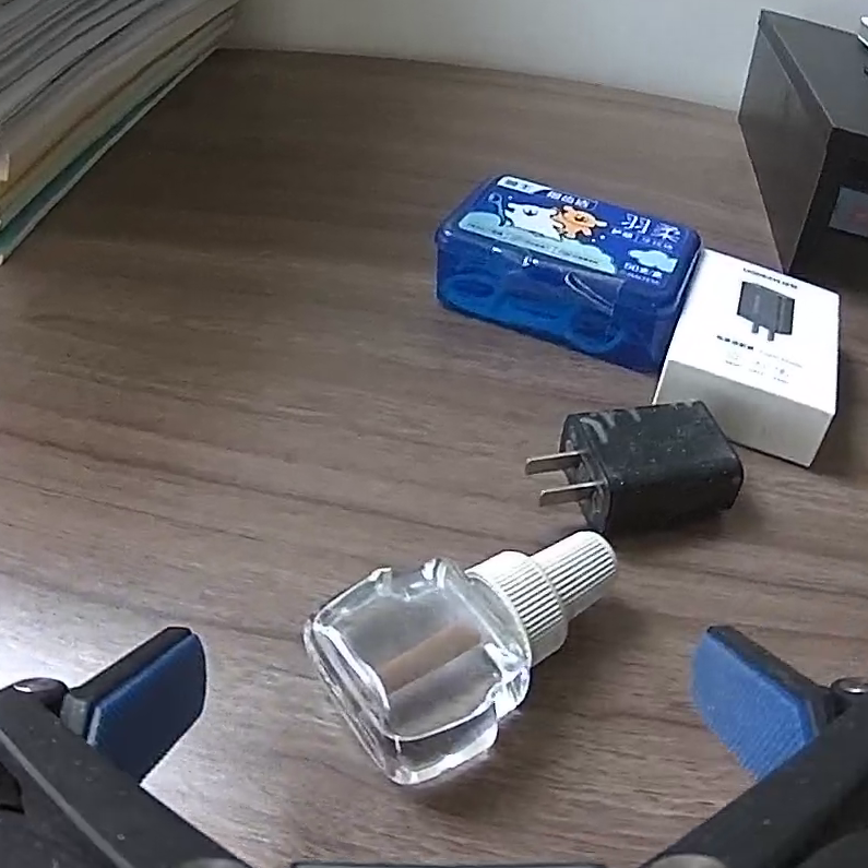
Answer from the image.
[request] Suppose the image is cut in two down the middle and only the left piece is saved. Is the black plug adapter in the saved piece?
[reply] no
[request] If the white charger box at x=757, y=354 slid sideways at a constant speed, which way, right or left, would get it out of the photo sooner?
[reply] right
